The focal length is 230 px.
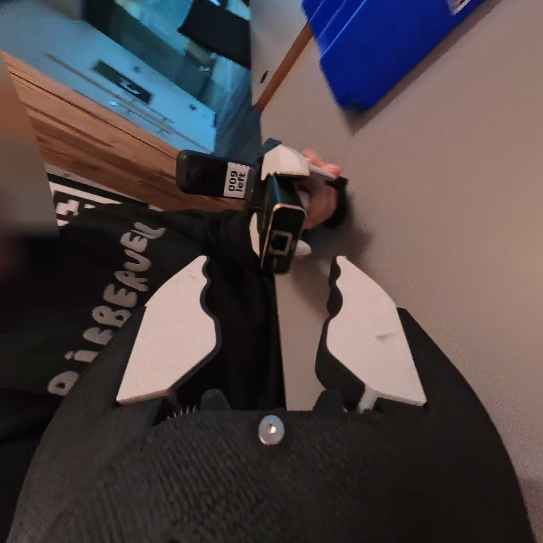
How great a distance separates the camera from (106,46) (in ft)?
12.238

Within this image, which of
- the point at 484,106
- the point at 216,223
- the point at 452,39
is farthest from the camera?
the point at 216,223

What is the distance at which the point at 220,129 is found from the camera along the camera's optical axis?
169.53 inches

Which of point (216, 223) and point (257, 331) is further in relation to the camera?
point (216, 223)

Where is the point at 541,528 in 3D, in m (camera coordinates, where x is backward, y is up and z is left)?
(-0.125, -0.142, -0.149)

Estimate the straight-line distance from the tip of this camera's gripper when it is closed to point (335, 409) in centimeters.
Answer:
9.9

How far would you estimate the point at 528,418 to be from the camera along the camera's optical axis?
5.49 inches

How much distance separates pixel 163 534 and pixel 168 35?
20.509 feet

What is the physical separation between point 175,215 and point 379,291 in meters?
0.486

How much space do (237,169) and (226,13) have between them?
4.408ft

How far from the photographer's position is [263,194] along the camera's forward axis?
25.0cm

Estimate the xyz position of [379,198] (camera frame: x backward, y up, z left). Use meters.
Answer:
(-0.269, 0.085, -0.128)

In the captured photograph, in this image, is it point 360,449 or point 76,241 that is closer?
point 360,449

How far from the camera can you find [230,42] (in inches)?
38.87

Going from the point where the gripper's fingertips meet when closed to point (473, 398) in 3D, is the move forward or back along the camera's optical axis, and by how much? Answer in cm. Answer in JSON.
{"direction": "back", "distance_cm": 8.5}

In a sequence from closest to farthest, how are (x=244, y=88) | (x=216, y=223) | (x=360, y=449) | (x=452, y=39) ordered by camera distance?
(x=360, y=449)
(x=452, y=39)
(x=216, y=223)
(x=244, y=88)

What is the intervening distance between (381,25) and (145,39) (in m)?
5.932

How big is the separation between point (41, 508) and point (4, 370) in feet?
1.091

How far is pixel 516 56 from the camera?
19.9 cm

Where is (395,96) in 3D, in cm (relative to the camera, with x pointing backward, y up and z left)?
(-29.3, 22.5, -16.0)

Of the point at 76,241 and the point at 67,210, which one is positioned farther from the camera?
the point at 67,210

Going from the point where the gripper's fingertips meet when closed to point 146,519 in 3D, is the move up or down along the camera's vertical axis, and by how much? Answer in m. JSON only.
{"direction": "down", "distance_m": 0.050}

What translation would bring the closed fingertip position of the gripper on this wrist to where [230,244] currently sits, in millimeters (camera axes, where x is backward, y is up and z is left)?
(-304, 45, 82)

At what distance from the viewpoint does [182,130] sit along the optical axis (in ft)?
13.236

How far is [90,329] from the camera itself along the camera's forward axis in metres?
0.306

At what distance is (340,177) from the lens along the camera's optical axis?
0.282 m

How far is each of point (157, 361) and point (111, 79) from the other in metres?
5.203
